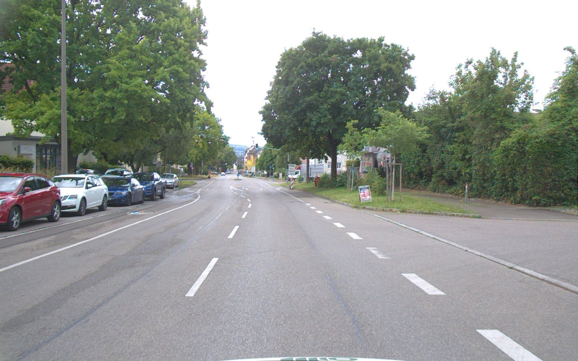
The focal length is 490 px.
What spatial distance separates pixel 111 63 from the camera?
27709 millimetres

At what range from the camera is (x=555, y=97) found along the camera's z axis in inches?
831

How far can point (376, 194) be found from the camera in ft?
96.0

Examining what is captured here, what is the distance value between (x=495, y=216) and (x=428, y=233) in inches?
255

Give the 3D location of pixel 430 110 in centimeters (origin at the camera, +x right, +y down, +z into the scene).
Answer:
(902, -418, 3197)

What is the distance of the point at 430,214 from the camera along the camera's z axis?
19639 mm

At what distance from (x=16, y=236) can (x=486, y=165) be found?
21.5 meters

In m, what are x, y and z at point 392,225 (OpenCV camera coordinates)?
(3.23, 1.50, 15.89)

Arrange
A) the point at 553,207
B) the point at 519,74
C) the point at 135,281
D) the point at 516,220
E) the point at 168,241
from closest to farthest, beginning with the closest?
the point at 135,281 → the point at 168,241 → the point at 516,220 → the point at 553,207 → the point at 519,74

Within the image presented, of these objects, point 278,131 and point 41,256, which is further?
point 278,131

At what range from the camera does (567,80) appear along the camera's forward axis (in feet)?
68.4

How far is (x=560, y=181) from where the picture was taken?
1995 cm

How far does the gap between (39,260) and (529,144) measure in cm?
1869

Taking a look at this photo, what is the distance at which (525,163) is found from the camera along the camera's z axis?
815 inches

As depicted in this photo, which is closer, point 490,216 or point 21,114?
point 490,216

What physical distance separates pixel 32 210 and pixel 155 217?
15.0 feet

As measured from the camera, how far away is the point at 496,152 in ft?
76.7

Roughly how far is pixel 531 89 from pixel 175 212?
1846 centimetres

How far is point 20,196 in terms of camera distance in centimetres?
1320

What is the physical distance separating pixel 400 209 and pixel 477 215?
3.65m

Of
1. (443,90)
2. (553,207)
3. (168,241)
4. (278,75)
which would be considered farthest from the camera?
(278,75)

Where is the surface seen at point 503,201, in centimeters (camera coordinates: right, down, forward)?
(1013, 109, 2352)
